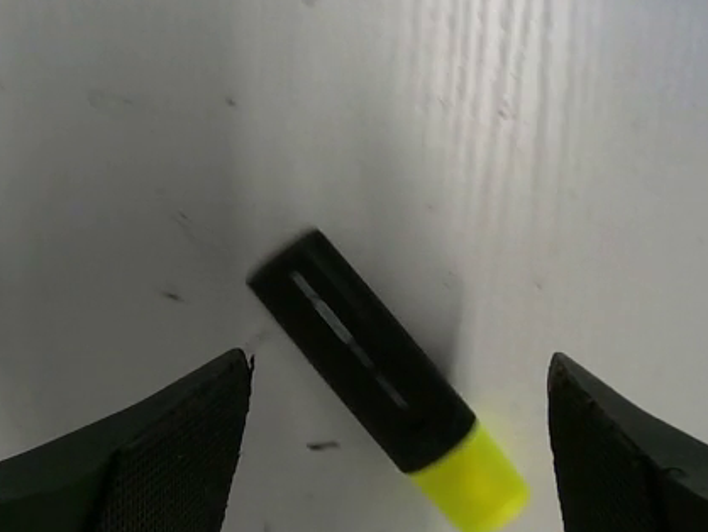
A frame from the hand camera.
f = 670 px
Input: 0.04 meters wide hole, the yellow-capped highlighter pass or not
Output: yes
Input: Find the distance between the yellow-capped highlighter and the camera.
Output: 0.17 meters
